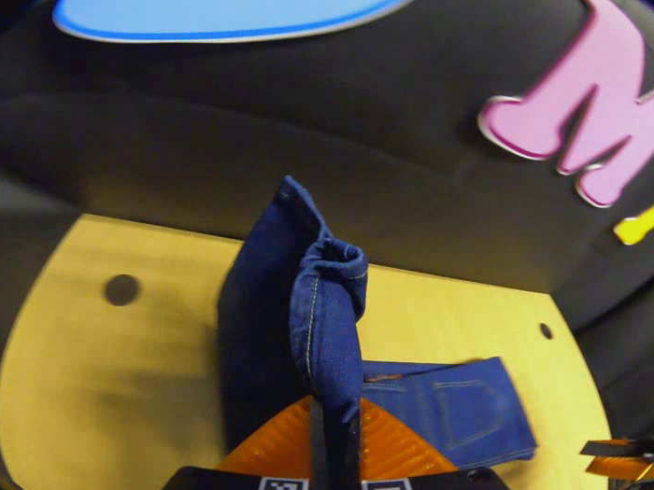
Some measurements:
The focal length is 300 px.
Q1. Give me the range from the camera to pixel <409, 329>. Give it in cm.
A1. 44.9

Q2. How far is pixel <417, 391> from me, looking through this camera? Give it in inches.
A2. 13.4

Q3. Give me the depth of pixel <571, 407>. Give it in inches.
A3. 15.0

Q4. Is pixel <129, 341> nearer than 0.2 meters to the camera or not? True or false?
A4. False.

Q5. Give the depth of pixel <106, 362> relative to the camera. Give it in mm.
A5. 259

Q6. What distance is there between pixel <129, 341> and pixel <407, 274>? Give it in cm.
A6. 48.1

